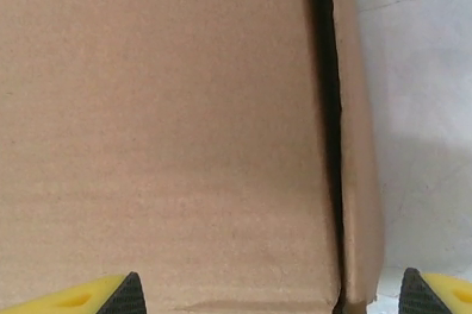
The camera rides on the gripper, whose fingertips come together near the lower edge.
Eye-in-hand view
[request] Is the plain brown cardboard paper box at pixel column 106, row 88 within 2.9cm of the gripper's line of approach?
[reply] nope
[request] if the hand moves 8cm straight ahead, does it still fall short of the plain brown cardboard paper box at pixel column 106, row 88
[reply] yep
